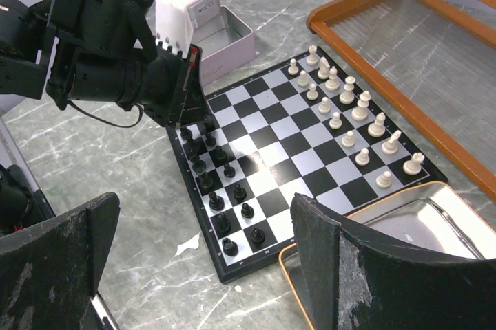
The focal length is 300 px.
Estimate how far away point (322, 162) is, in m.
0.380
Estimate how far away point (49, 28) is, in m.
0.232
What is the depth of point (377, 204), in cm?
30.7
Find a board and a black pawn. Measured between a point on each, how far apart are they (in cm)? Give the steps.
Board: at (290, 158), depth: about 39.4 cm
Black pawn: at (229, 245), depth: about 33.7 cm
Gap in the image plane: about 13.0 cm
Depth gap = 39.4 - 33.7 = 5.7 cm
Total distance = sqrt(gap in the image plane^2 + depth gap^2) = sqrt(13.0^2 + 5.7^2) = 14.2 cm
